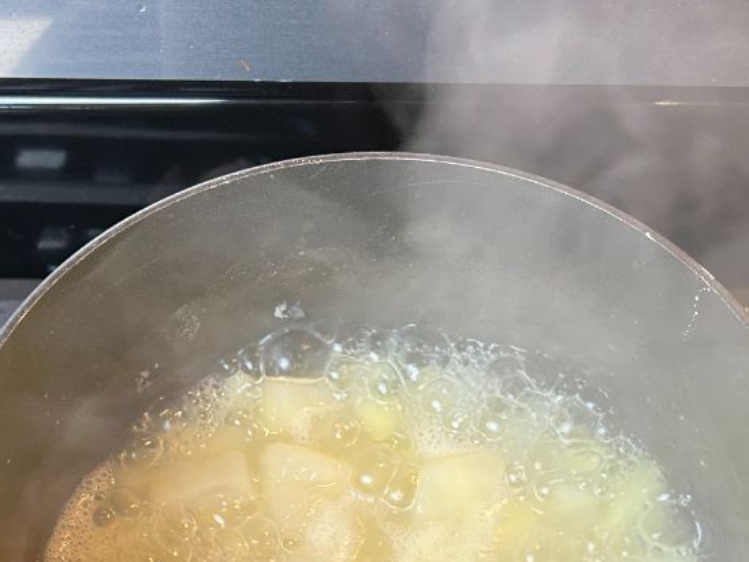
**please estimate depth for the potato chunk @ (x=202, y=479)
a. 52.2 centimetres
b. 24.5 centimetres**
a

